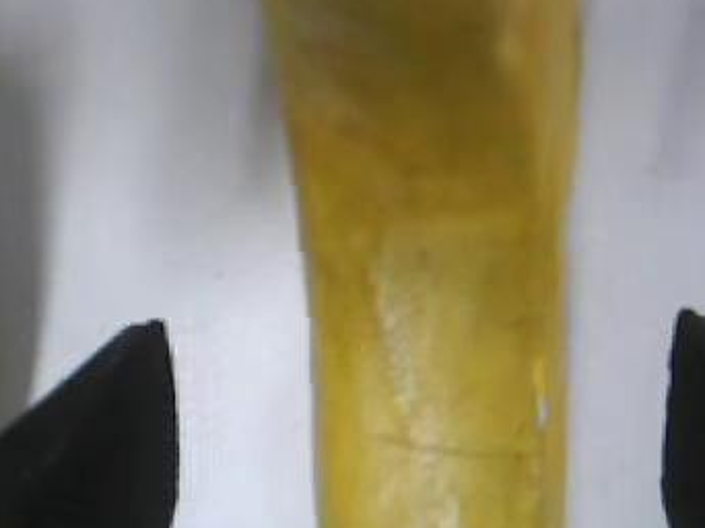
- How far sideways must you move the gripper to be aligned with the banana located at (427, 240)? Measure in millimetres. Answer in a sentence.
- It's 1 millimetre to the right.
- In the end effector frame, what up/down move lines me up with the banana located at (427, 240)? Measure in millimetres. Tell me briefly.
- 12 millimetres up relative to the gripper axis.
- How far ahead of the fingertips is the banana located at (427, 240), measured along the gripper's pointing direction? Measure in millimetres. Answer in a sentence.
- That'd be 16 millimetres.
